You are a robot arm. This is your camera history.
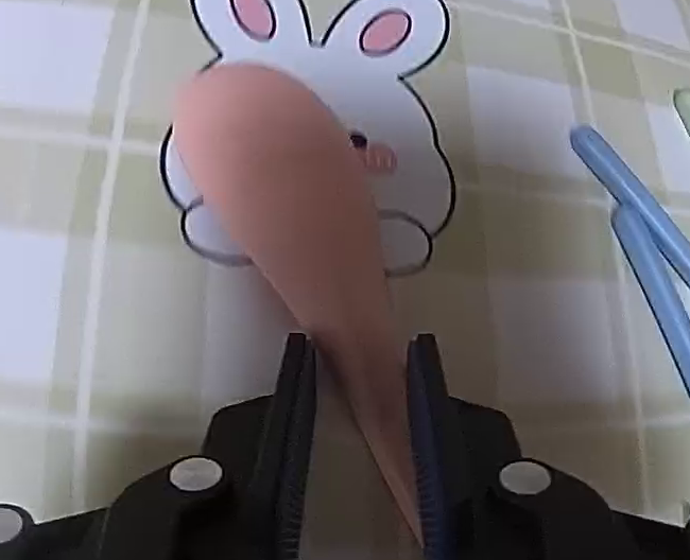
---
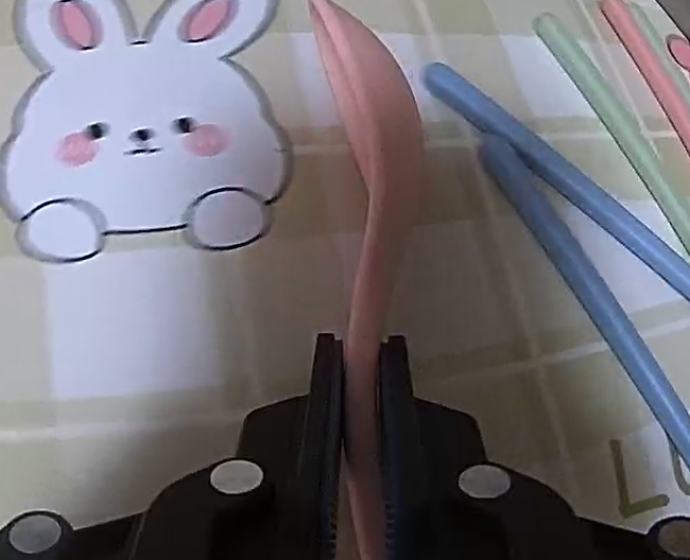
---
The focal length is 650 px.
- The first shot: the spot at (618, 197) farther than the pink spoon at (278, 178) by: 3.2cm
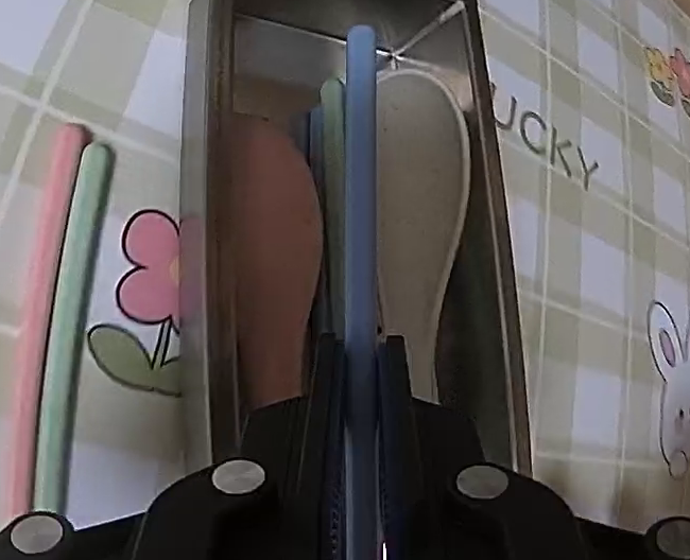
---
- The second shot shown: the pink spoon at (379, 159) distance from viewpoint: 12.2cm
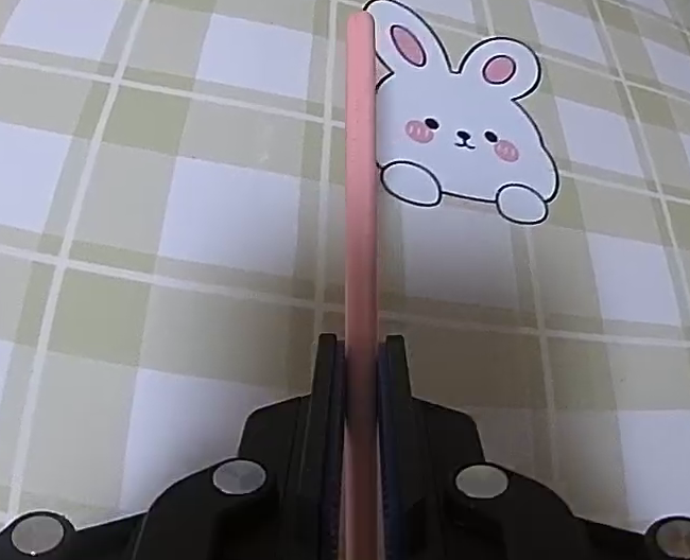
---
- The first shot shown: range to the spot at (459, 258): 15.4cm
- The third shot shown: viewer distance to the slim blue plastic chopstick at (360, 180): 14.0cm
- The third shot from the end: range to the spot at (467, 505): 7.9cm
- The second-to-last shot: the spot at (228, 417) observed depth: 13.8cm
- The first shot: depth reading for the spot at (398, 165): 15.7cm
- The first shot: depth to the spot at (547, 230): 16.4cm
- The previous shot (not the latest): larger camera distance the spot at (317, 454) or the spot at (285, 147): the spot at (285, 147)
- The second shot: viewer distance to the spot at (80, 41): 15.5cm
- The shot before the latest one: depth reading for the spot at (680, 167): 34.9cm
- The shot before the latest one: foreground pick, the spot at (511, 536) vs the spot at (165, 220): the spot at (511, 536)
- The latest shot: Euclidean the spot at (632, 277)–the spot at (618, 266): 0.6cm
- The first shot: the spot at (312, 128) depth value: 14.6cm
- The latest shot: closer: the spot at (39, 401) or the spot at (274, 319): the spot at (39, 401)
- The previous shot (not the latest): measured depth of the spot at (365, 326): 13.3cm
